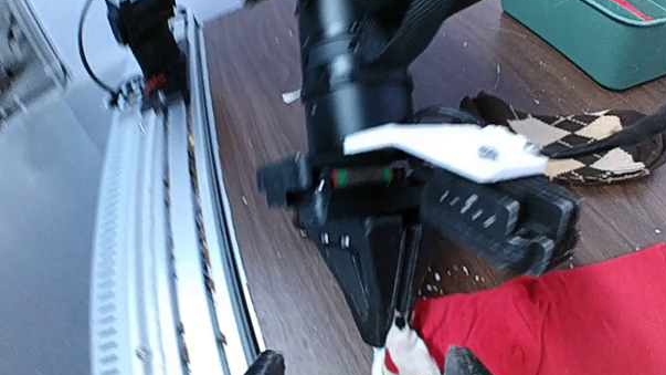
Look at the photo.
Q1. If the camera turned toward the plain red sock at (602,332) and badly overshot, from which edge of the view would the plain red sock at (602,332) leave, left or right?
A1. Left

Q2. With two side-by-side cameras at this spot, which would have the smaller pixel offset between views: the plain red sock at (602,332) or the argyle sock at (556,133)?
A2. The argyle sock

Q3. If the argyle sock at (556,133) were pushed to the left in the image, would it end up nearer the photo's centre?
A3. Yes

